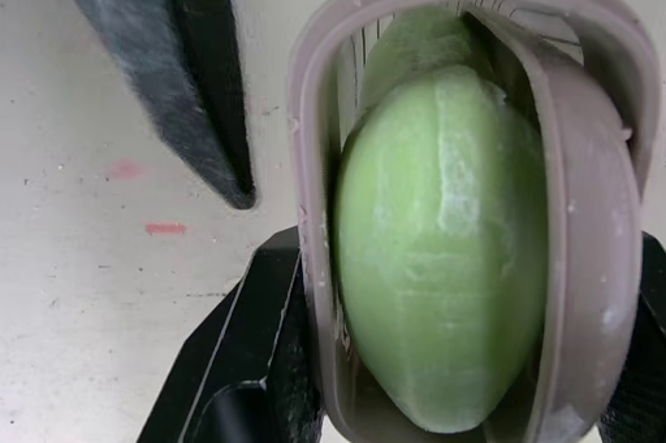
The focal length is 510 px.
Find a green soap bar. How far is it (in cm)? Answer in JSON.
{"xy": [441, 211], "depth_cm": 5.3}
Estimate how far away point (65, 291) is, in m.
0.147
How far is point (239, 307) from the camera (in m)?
0.066
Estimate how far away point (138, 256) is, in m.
0.145
